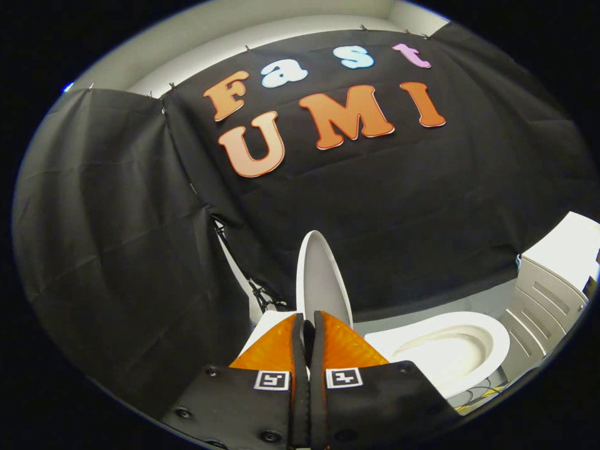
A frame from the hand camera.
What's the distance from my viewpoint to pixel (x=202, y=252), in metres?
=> 1.059
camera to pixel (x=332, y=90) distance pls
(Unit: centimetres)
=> 85.0
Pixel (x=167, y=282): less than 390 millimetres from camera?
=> No
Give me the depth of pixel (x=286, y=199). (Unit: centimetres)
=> 111.4
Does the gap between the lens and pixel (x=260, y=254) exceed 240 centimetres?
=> No
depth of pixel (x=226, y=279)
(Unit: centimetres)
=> 116.8
